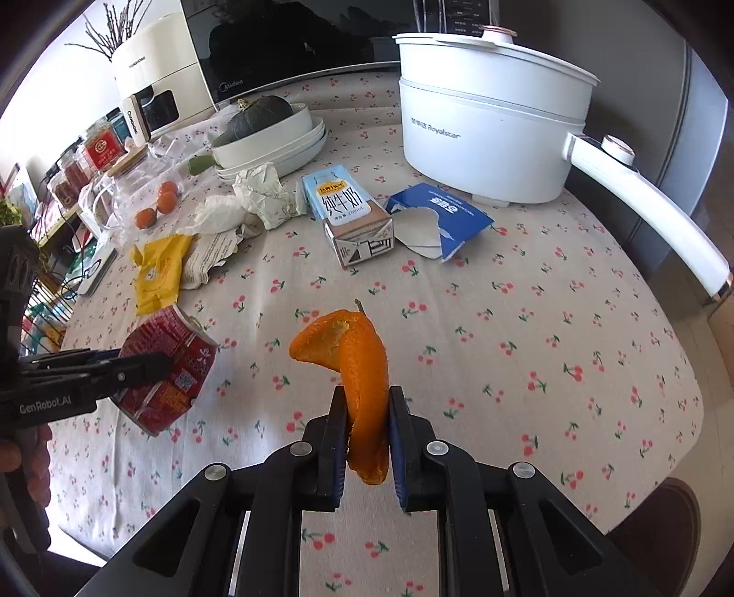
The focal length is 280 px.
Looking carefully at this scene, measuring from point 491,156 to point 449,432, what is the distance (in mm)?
241

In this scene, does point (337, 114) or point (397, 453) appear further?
point (337, 114)

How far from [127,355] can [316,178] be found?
0.226m

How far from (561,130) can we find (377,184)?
213 mm

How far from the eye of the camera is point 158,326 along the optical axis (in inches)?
5.58

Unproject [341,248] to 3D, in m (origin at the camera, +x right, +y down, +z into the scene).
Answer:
(-0.021, -0.056, 0.207)

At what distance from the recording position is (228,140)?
0.307 meters

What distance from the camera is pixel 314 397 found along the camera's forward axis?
169 millimetres

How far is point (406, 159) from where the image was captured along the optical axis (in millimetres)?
308

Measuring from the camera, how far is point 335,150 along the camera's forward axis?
36.2 cm

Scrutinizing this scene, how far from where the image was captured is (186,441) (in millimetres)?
168

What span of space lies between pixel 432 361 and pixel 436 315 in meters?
0.036

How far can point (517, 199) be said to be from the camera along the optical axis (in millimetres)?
247

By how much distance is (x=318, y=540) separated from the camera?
120 millimetres

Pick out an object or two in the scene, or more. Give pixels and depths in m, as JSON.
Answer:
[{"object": "curled orange peel", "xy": [356, 368], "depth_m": 0.104}, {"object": "torn blue box", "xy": [441, 221], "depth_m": 0.221}, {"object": "can", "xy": [192, 358], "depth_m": 0.154}, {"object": "milk carton", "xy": [351, 216], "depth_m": 0.208}, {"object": "white electric pot", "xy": [486, 133], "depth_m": 0.198}]

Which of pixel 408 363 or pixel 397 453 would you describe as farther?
pixel 408 363

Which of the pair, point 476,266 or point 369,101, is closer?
point 476,266

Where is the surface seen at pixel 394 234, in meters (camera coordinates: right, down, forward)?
(0.023, -0.077, 0.237)
